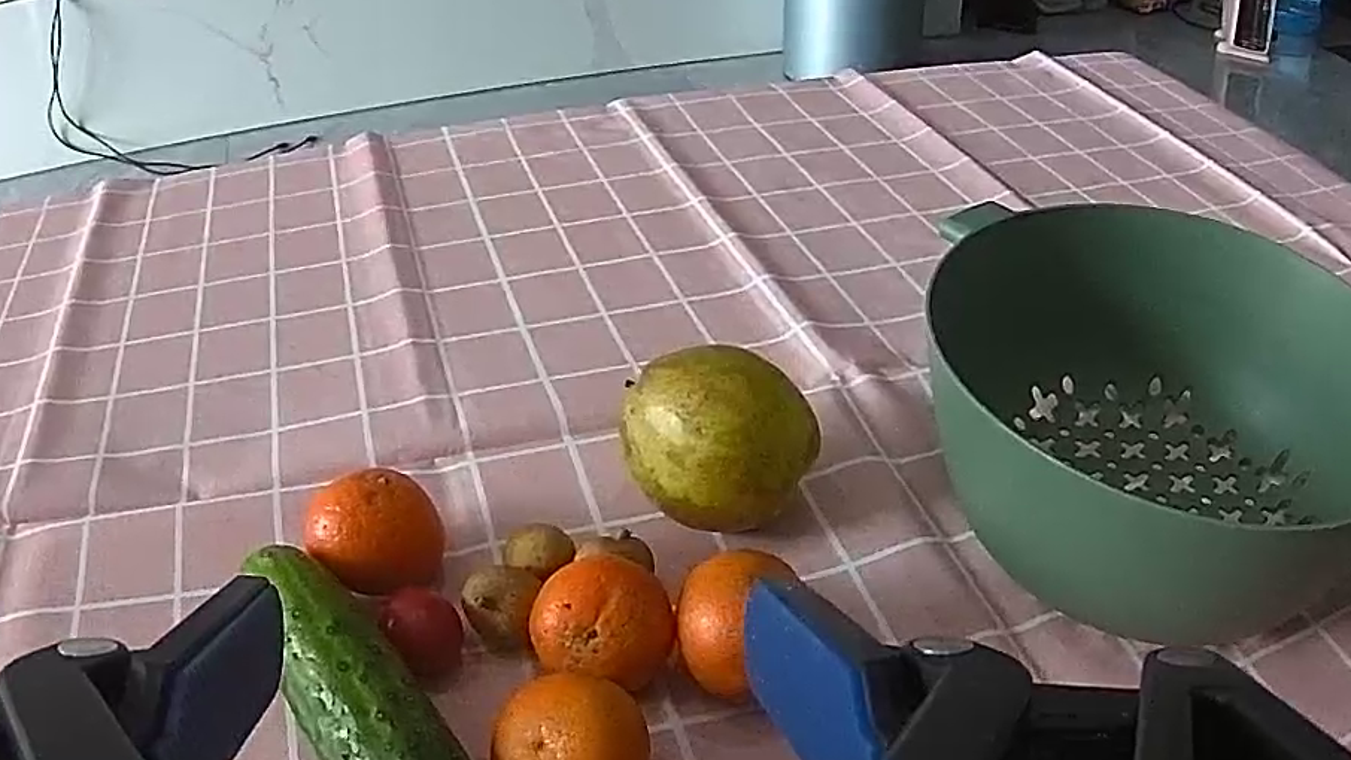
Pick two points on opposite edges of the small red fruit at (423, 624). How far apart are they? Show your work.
True size: about 3.2 cm
Edge pixels: (400, 589), (455, 672)
Apparent size = sqrt((455 - 400)^2 + (672 - 589)^2) = 100 px
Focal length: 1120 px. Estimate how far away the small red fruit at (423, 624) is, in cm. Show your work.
Depth = focal length * true size / apparent size = 1120 * 3.2 / 100 = 35.8 cm
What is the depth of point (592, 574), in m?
0.325
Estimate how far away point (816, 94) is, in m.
0.737
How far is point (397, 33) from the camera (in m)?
1.827
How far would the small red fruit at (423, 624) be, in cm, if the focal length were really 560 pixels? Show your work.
Depth = focal length * true size / apparent size = 560 * 3.2 / 100 = 17.9 cm
